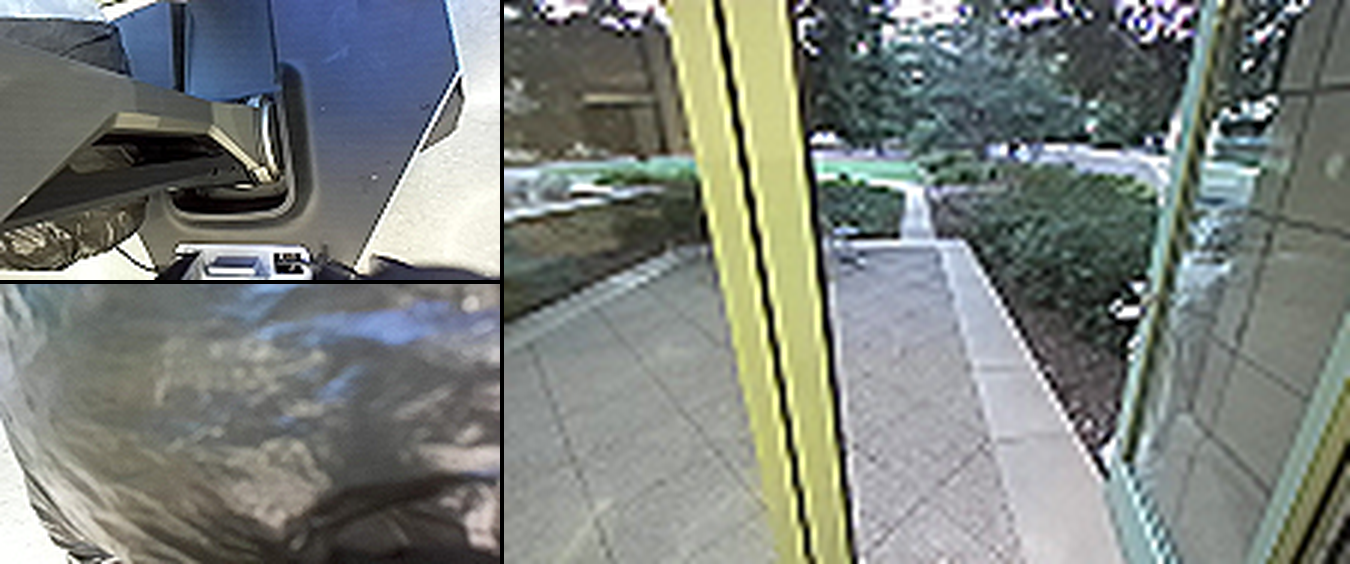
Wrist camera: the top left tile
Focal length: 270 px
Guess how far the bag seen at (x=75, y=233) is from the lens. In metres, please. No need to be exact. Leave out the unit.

0.29

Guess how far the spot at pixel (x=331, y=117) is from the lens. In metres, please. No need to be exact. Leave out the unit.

0.38

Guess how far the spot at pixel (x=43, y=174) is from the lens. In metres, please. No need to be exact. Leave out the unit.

0.13

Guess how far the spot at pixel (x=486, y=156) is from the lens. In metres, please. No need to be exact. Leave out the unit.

0.56

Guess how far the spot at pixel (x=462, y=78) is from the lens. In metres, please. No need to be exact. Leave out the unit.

0.34

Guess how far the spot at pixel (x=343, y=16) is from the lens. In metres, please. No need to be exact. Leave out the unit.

0.39

